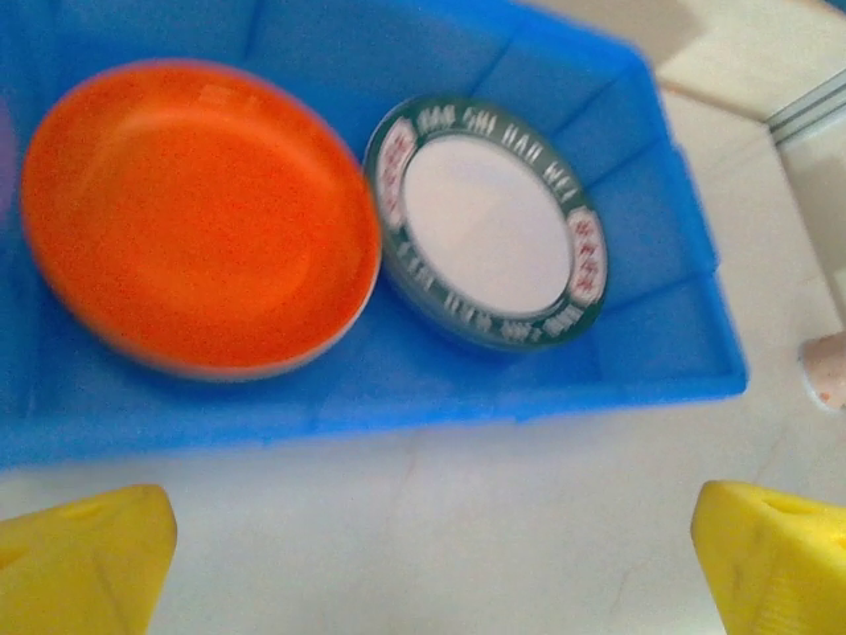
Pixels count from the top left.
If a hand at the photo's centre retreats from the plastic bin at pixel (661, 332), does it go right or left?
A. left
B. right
A
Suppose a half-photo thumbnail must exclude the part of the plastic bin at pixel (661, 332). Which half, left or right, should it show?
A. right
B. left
B
